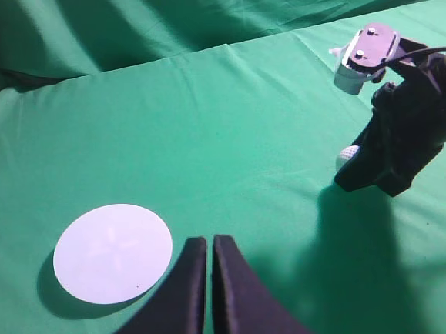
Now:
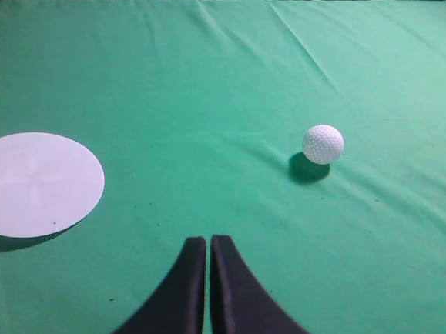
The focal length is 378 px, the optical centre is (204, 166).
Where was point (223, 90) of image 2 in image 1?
[262, 133]
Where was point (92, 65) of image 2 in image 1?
[144, 131]
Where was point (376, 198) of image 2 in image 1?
[426, 222]
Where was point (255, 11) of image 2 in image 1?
[282, 45]
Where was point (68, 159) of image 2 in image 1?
[139, 225]
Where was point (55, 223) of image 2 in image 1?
[138, 286]
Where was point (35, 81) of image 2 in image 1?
[100, 155]
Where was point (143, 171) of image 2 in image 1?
[203, 225]
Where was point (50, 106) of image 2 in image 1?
[116, 177]
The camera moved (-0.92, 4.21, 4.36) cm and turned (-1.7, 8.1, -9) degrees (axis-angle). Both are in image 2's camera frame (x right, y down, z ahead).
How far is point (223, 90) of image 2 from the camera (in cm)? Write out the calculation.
Match in image 1: (262, 133)
Lens distortion: small
Without the rotation = (262, 133) rotated by (1.7, -8.1, 9) degrees = (214, 127)
Disparity in y = 127 − 90 = 37 px
Pixels from centre = 127 − 166 = -39 px
Depth = (focal length × move down − pixels from centre × move ahead) ÷ disparity = (378 × 4.21 − (-39) × 4.36) ÷ 37 = (1591.38 − (-170.04)) ÷ 37 = 1761.42 ÷ 37 = 47.6 cm
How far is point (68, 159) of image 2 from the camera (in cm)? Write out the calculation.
Match in image 1: (139, 225)
Lens distortion: small
Without the rotation = (139, 225) rotated by (1.7, -8.1, 9) degrees = (75, 200)
Disparity in y = 200 − 159 = 41 px
Pixels from centre = 200 − 166 = 34 px
Depth = (focal length × move down − pixels from centre × move ahead) ÷ disparity = (378 × 4.21 − 34 × 4.36) ÷ 41 = (1591.38 − 148.24) ÷ 41 = 1443.14 ÷ 41 = 35.2 cm
